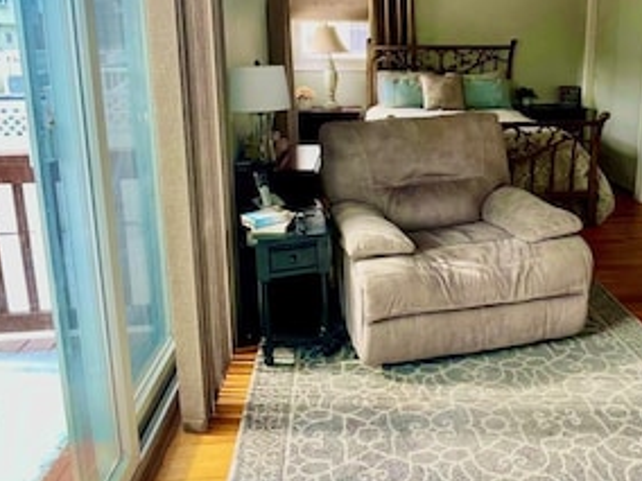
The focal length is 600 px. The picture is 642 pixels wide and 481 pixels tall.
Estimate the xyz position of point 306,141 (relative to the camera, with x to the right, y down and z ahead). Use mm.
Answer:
(-87, -974, 5685)

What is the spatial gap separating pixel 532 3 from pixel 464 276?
4.47m

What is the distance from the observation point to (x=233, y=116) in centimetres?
307

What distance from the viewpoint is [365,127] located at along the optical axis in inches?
123

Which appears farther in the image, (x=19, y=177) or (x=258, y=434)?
(x=258, y=434)

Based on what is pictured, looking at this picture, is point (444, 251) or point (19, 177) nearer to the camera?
point (19, 177)

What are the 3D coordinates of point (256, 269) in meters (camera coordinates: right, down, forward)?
(-0.24, 0.10, 2.65)

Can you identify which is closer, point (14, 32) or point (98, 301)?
point (14, 32)

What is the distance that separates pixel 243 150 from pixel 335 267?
0.84 metres

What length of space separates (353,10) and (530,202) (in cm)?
379

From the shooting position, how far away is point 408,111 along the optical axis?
548 cm

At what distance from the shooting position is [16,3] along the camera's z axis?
5.17 ft

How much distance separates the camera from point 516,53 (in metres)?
5.93

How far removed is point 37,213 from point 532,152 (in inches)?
138

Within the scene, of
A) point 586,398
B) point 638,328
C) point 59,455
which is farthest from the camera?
point 638,328

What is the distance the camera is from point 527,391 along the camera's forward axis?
7.89 feet

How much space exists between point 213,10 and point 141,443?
5.13 ft

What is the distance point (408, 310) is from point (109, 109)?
4.45 feet

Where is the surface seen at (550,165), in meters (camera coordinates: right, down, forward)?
(1.78, -0.58, 4.31)

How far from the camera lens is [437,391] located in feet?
8.07

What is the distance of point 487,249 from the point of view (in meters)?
2.62

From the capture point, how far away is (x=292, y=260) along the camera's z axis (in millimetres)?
2649

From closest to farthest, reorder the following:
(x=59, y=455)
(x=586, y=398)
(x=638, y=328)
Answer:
(x=59, y=455) < (x=586, y=398) < (x=638, y=328)
